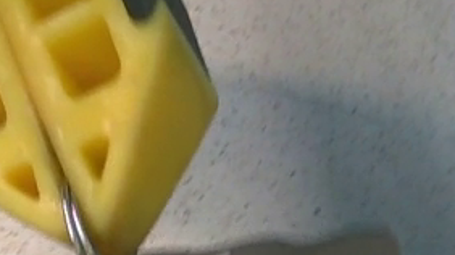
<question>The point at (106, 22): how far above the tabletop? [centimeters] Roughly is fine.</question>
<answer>Its height is 26 cm.</answer>
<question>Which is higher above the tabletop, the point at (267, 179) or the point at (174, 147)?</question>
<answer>It's the point at (174, 147).</answer>
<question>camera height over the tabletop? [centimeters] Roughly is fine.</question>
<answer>The camera is at 33 cm.</answer>
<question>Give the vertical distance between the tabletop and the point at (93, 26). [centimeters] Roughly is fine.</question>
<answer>Its height is 26 cm.</answer>
